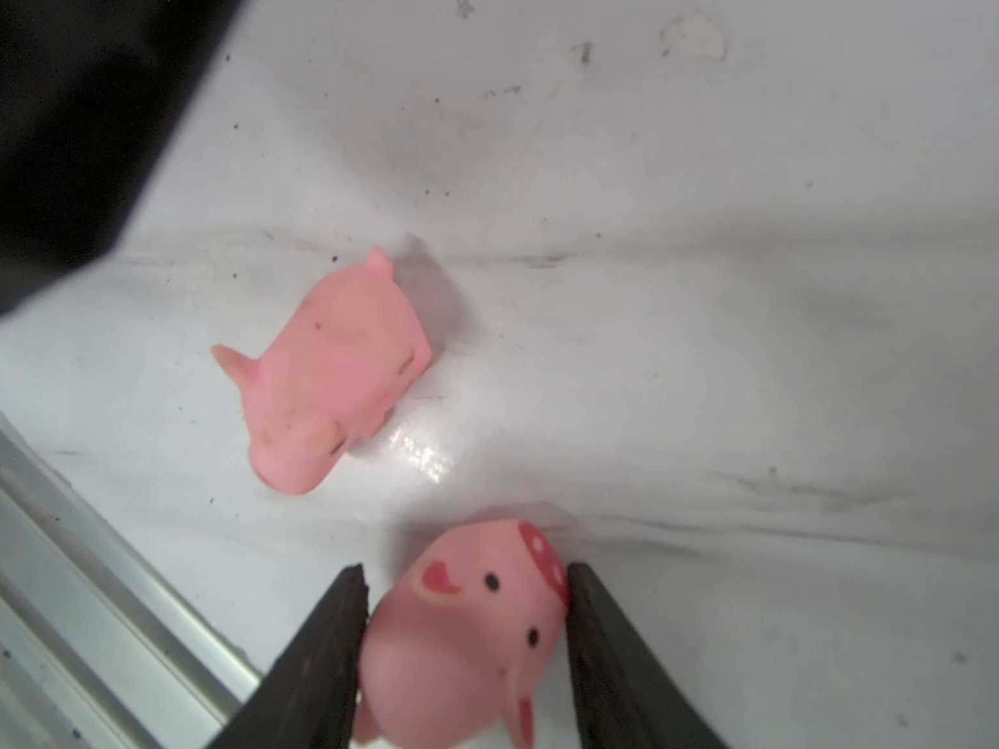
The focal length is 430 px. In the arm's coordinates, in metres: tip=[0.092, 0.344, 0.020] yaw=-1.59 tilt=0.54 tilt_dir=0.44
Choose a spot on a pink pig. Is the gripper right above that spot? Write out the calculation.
Pink pig: at (463, 631)
Going straight down, the gripper lands at: (457, 587)
Offset right in the image ≈ 0.005 m
Offset up in the image ≈ 0.000 m
Image right, in the arm's axes = (cos(yaw), sin(yaw)) = (cos(-1.59), sin(-1.59)) = (-0.019, -1.000)
Image up, in the arm's axes = (-sin(yaw), cos(yaw)) = (1.000, -0.019)
Move = offset right × image right + offset up × image up = 0.005 × (-0.019, -1.000) + 0.000 × (1.000, -0.019) = (0.000, -0.005) m
New position = tip + move = (0.092, 0.344) + (0.000, -0.005) = (0.092, 0.339) m
Distance to move = √(0.000² + (-0.005)²) = 0.005 m
Lined up (within 0.02 m)? 0.005 < 0.02, so yes
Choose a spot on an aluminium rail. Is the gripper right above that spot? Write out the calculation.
Aluminium rail: at (60, 579)
Going straight down, the gripper lands at: (457, 587)
Offset right in the image ≈ -0.133 m
Offset up in the image ≈ -0.020 m
Image right, in the arm's axes = (cos(yaw), sin(yaw)) = (cos(-1.59), sin(-1.59)) = (-0.019, -1.000)
Image up, in the arm's axes = (-sin(yaw), cos(yaw)) = (1.000, -0.019)
Move = offset right × image right + offset up × image up = -0.133 × (-0.019, -1.000) + (-0.020) × (1.000, -0.019) = (-0.017, 0.133) m
New position = tip + move = (0.092, 0.344) + (-0.017, 0.133) = (0.075, 0.477) m
Distance to move = √((-0.017)² + 0.133²) = 0.134 m
Lined up (within 0.02 m)? 0.134 ≥ 0.02, so no
